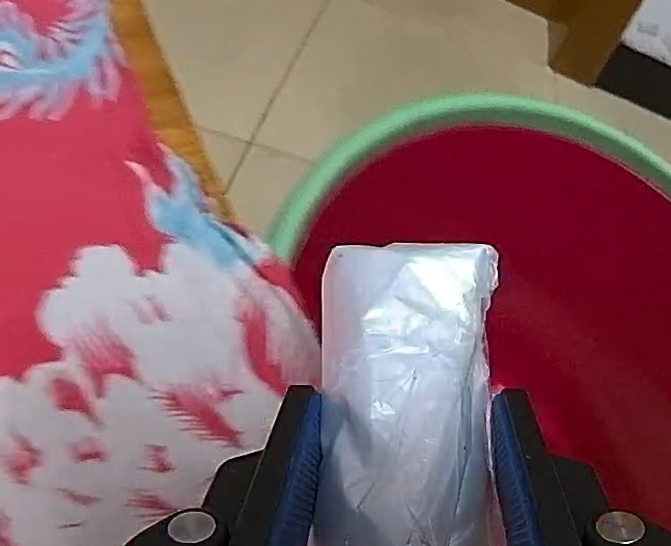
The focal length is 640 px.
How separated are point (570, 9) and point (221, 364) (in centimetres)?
132.0

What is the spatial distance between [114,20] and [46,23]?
3.0 centimetres

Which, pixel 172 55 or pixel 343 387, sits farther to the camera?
pixel 172 55

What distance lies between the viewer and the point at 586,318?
14.47 inches

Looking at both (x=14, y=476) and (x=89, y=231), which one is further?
(x=89, y=231)

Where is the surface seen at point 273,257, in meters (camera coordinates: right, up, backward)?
(-0.019, 0.004, -0.190)

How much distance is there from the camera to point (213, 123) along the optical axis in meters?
0.98

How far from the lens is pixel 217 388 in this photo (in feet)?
0.55

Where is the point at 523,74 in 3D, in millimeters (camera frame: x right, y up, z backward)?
(377, 405, -1220)

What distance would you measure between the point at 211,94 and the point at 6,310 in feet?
2.98

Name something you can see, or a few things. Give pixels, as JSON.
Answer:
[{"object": "clear plastic packet", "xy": [408, 392]}]

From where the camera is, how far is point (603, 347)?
0.37 meters

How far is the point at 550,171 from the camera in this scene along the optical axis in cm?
30.6

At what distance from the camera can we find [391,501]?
109 millimetres

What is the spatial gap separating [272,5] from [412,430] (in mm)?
1204

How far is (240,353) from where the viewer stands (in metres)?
0.17

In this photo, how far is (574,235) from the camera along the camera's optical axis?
331mm

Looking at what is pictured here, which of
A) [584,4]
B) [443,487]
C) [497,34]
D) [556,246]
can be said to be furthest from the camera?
[497,34]
